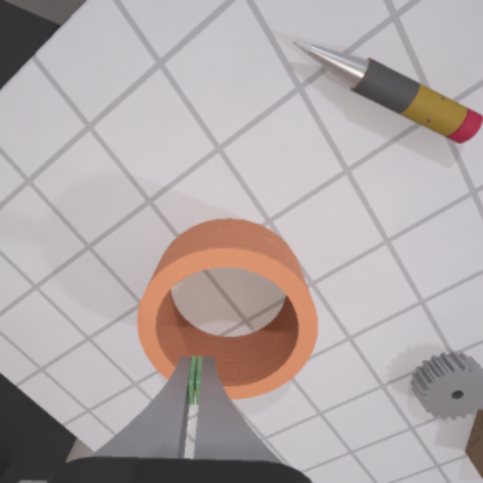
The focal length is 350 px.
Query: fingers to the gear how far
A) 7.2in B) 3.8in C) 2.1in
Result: A
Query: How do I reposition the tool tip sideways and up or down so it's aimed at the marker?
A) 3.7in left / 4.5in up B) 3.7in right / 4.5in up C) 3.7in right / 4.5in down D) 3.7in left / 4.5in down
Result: B
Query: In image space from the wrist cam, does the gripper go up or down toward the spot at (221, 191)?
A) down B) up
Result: B
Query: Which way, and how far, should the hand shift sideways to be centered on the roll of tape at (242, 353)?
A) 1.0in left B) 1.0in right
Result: B
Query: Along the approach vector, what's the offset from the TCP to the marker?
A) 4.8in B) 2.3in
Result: B
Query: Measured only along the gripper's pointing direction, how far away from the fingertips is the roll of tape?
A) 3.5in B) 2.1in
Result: B
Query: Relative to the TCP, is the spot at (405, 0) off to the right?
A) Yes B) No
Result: A
